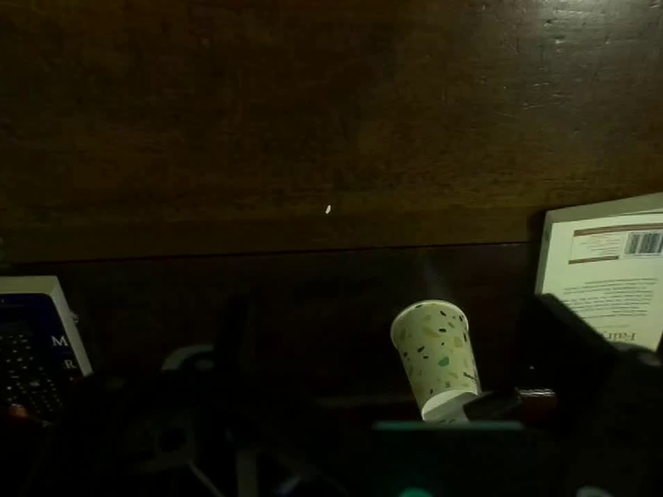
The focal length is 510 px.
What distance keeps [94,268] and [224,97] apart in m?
0.229

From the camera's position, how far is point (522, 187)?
1.611 feet

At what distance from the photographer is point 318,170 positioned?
47.0cm

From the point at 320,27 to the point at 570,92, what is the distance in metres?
0.221

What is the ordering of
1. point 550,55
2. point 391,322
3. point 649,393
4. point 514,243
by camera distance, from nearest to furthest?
point 649,393
point 550,55
point 514,243
point 391,322

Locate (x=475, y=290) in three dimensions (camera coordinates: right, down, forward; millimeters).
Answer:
(151, 44, 546)

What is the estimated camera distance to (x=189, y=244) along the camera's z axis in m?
0.500

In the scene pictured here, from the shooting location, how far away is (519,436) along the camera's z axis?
9.6cm

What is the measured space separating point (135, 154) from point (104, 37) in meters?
0.099

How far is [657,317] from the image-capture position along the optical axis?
54.2 centimetres

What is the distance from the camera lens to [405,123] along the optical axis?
455mm

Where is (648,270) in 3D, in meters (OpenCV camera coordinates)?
(0.303, 0.022, 0.509)

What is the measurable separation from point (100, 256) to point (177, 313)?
10.0cm

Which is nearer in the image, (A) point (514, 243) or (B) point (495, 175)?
(B) point (495, 175)

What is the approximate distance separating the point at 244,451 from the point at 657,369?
9.3 centimetres

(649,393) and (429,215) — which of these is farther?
(429,215)

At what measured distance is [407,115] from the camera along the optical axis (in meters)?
0.452

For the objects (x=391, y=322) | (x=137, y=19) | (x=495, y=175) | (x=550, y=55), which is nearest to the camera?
(x=137, y=19)

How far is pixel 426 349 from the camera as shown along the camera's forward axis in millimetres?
513

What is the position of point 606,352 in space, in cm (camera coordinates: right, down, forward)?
(6.8, 2.6, 13.1)

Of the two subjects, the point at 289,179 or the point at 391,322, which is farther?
the point at 391,322

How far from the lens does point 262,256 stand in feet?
1.668

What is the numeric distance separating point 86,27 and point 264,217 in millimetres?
219
